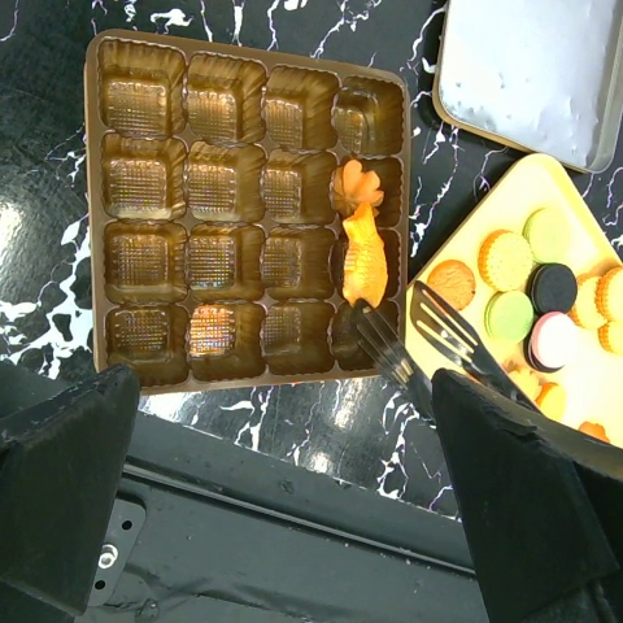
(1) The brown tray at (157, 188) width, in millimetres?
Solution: about 178 millimetres
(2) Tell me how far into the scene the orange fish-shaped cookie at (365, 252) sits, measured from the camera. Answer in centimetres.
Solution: about 29.4 centimetres
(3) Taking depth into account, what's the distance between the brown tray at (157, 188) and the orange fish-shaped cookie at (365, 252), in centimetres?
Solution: about 12.7 centimetres
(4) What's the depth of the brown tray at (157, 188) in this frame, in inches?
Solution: about 11.7 inches
